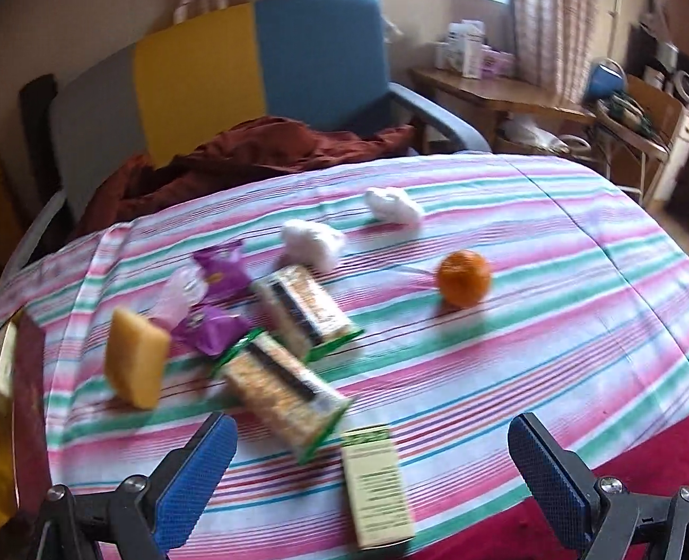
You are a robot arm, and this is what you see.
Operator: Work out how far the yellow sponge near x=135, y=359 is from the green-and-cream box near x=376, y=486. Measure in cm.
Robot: 19.7
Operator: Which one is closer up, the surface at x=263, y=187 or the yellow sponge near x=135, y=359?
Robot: yellow sponge near x=135, y=359
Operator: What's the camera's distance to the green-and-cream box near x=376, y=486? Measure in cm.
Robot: 15.2
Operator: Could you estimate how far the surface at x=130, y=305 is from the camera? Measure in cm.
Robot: 31.3
